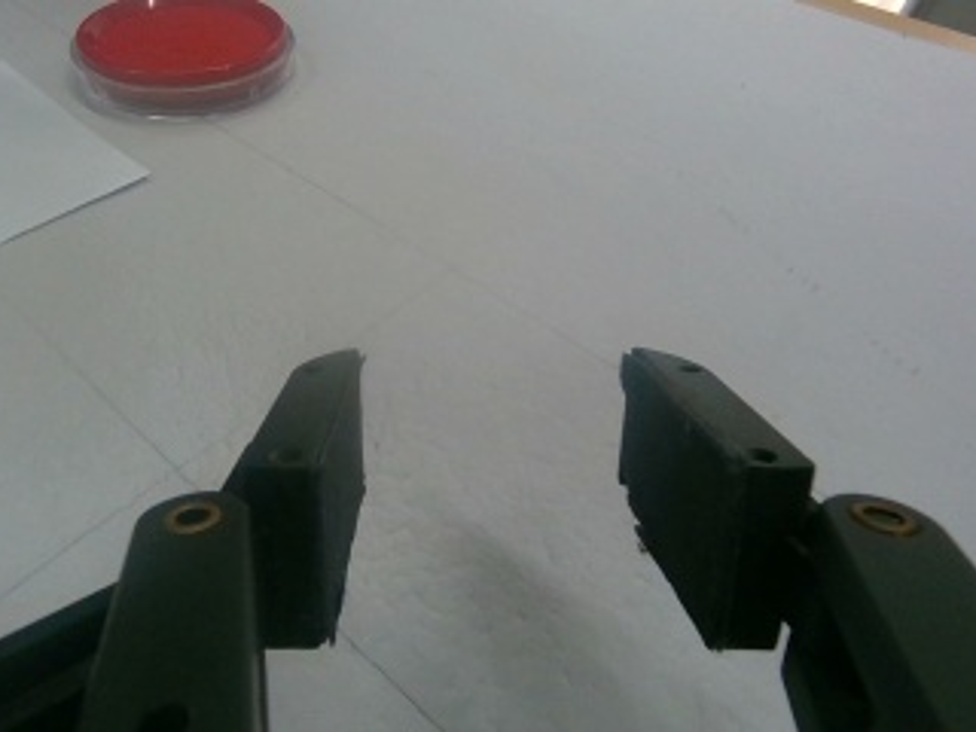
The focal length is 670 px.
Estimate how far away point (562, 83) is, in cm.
26.7
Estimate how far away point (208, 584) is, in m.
0.058
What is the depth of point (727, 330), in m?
0.179
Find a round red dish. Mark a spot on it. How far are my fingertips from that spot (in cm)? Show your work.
Where the fingertips would meet: pixel (487, 404), depth ≈ 11.2 cm
Round red dish: pixel (172, 56), depth ≈ 23.5 cm
Forward = object depth - fingertip depth = 23.5 - 11.2 = 12.3 cm
Right of the fingertips ≈ -10.2 cm
Down from the fingertips ≈ -11.7 cm
Straight-line distance = √(forward² + right² + down²) = √(12.3² + (-10.2)² + (-11.7)²) = 19.8 cm
